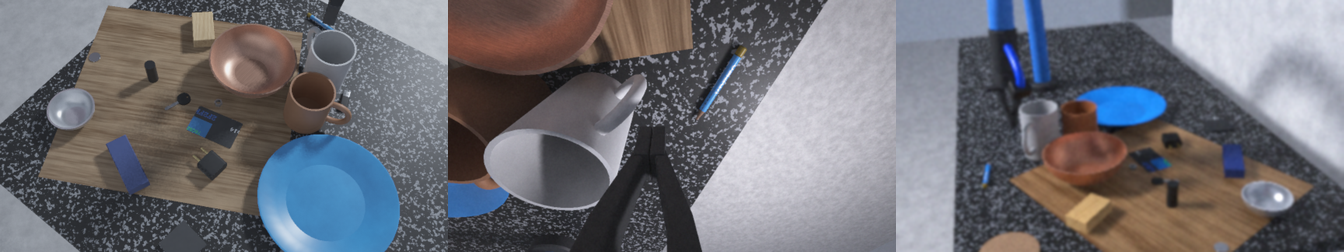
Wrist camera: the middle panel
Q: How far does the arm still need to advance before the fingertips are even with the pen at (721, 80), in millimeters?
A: Something like 82 millimeters.
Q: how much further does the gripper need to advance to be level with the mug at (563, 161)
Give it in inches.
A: Close to 1.0 inches.
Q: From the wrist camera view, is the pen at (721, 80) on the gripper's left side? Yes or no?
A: no
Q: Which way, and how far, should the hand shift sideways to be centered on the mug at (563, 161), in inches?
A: Around 3.4 inches to the left.
